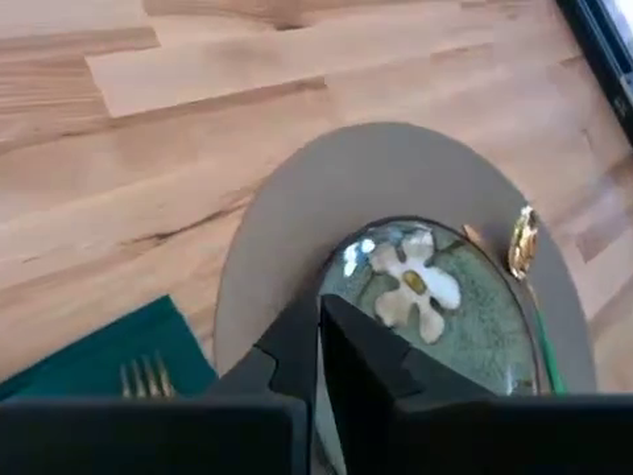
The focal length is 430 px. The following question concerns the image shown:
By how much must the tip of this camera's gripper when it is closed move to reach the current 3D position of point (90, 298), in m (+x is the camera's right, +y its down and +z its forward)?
(-0.127, 0.014, 0.117)

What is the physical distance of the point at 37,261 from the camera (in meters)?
0.218

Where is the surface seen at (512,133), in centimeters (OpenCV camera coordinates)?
(20.6, -10.9, 46.7)

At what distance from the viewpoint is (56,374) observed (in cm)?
20.8

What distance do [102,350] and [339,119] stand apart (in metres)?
0.244

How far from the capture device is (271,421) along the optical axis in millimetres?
33

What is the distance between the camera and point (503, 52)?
19.77 inches

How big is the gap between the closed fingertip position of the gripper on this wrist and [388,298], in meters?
0.217

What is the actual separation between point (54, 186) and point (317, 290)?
168mm

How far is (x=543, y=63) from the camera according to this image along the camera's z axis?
0.542 meters

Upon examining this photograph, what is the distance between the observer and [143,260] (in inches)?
9.68

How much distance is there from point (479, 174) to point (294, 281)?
23.2 centimetres

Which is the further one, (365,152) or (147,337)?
(365,152)

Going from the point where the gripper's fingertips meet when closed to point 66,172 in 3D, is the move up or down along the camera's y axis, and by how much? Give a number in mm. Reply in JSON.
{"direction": "up", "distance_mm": 58}

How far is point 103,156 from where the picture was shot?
24.9 cm

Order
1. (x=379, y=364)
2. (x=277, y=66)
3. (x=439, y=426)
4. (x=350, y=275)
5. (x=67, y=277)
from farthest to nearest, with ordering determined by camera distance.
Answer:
(x=277, y=66) > (x=350, y=275) > (x=67, y=277) > (x=379, y=364) > (x=439, y=426)

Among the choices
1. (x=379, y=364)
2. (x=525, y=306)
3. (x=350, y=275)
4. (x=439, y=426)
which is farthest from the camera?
(x=525, y=306)

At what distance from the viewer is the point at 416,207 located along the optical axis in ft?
1.211

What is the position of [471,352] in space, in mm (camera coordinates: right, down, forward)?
(123, 93, 350)

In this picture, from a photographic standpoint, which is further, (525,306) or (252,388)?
(525,306)

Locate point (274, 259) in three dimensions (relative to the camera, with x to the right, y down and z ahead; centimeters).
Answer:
(-2.9, 1.5, 29.0)

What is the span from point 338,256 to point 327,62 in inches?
6.94

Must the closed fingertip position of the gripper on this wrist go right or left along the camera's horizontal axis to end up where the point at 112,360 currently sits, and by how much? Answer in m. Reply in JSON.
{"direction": "left", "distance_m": 0.112}

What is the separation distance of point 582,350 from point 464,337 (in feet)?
0.534

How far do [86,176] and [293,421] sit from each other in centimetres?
25.2

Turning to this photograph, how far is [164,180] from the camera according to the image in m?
0.265

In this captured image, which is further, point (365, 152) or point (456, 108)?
point (456, 108)
